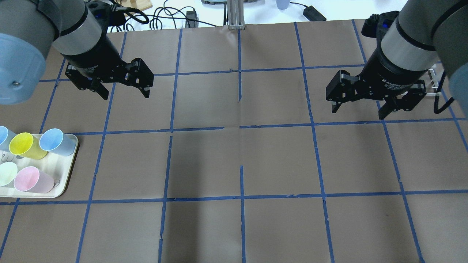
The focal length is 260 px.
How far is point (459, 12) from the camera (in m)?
0.235
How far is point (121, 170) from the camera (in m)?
0.838
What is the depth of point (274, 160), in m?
0.828
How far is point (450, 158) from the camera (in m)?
0.801
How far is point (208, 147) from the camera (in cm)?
86.0
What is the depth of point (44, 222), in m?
0.788
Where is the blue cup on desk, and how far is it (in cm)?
(281, 4), 118.8 cm
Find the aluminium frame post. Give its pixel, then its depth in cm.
(235, 8), 97.0 cm
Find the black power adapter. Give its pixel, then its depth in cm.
(192, 20), 118.6 cm
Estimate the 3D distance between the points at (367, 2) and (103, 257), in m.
1.474
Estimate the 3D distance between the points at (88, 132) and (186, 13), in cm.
70.9
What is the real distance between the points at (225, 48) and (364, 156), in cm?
65.1
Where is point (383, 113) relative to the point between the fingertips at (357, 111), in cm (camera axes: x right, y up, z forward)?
4.1, -0.7, -2.0
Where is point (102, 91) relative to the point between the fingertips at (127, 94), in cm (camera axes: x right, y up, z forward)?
-4.5, 0.5, -1.7
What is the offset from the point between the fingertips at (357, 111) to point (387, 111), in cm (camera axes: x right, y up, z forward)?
4.0, -0.4, -3.4
